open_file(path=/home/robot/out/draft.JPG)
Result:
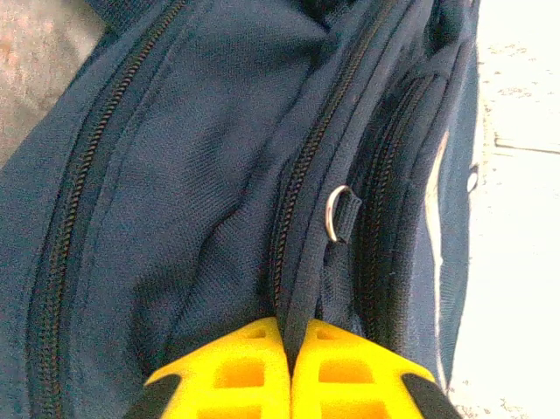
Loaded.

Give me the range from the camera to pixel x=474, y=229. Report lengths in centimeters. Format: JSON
{"answer_cm": 71.1}
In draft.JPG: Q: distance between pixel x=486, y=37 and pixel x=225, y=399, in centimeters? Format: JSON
{"answer_cm": 52.9}
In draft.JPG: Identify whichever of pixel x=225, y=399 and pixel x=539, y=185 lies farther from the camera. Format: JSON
{"answer": "pixel x=539, y=185"}
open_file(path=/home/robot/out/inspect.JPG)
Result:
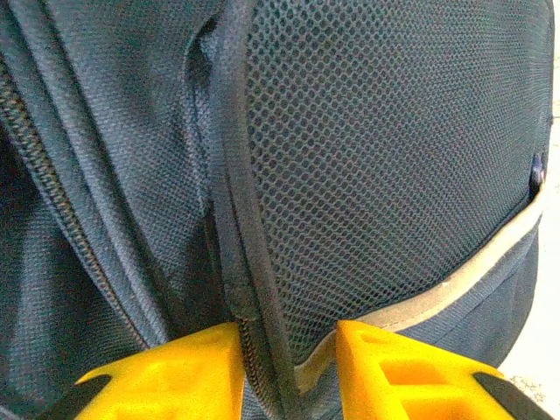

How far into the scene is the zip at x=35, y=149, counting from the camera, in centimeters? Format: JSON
{"answer_cm": 6.7}
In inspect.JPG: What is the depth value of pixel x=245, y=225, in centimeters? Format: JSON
{"answer_cm": 7.7}
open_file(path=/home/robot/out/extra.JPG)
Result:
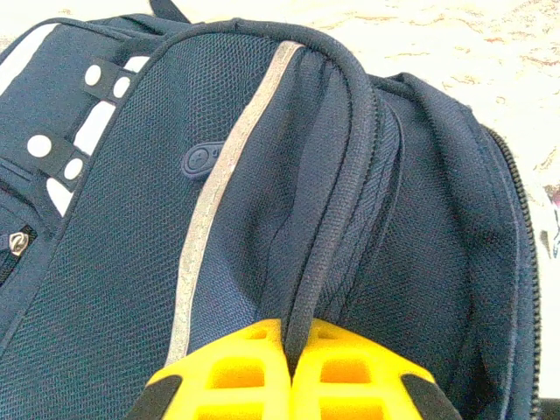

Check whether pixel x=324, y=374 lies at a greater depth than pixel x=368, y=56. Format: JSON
{"answer": false}
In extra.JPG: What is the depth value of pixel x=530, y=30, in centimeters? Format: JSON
{"answer_cm": 46.0}
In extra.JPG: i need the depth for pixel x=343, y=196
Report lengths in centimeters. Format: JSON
{"answer_cm": 7.9}
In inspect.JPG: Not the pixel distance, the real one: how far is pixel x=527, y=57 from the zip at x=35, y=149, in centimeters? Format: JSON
{"answer_cm": 17.0}
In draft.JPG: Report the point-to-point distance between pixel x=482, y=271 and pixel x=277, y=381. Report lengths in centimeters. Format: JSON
{"answer_cm": 74.2}
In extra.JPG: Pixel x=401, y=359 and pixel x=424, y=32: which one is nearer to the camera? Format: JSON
{"answer": "pixel x=401, y=359"}
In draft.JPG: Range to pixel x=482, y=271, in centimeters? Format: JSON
{"answer_cm": 68.0}
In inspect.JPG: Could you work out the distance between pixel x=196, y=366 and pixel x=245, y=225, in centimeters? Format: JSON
{"answer_cm": 3.0}
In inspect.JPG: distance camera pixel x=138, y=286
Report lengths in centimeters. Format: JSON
{"answer_cm": 8.2}
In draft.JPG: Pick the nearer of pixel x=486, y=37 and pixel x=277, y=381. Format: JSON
{"answer": "pixel x=277, y=381"}
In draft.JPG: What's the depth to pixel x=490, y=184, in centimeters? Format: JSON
{"answer_cm": 71.7}
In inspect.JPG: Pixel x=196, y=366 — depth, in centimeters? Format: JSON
{"answer_cm": 6.8}
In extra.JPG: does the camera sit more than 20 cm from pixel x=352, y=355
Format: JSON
{"answer": false}
